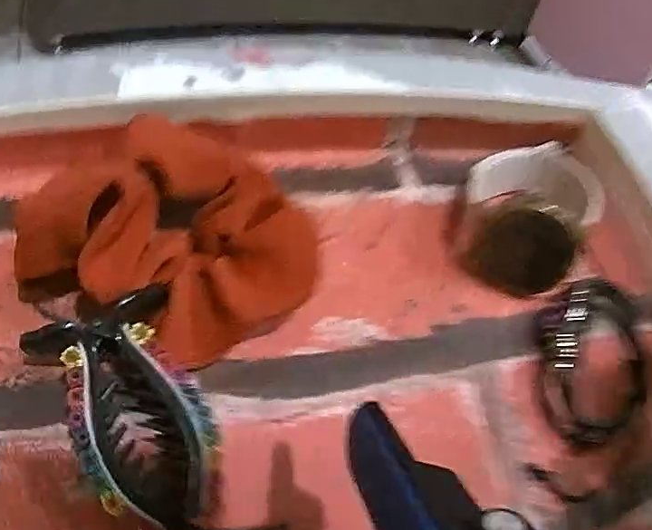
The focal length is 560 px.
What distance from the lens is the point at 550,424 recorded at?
199mm

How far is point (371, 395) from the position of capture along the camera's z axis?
7.33 inches

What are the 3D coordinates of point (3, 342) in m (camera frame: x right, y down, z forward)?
(-0.104, 0.026, 0.160)

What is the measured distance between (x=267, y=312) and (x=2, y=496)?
0.322ft

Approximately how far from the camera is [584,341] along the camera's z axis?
226 millimetres

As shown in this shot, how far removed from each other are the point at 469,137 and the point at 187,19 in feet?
4.41

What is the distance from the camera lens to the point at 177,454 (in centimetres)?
14.0

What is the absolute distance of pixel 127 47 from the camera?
1.40 m

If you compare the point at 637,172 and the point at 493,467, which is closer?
the point at 493,467

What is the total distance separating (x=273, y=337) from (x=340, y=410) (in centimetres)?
3.4

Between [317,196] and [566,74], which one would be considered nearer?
[317,196]

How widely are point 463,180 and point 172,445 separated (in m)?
0.18

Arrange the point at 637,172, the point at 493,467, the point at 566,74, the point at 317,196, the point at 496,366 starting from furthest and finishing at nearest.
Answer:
the point at 566,74, the point at 637,172, the point at 317,196, the point at 496,366, the point at 493,467

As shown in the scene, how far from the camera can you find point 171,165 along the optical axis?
0.18 m

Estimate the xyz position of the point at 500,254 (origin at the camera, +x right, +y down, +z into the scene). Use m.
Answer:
(0.069, -0.004, 0.213)

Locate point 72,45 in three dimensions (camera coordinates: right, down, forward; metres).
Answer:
(-0.665, -0.616, 1.343)

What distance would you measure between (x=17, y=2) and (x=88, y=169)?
5.749ft

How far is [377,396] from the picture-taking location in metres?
0.19

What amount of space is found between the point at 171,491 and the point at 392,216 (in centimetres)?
14.3

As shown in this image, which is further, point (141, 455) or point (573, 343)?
point (573, 343)

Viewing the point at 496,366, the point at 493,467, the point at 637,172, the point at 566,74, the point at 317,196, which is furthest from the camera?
the point at 566,74

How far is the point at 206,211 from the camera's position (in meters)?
0.18

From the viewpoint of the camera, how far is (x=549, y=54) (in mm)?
1788
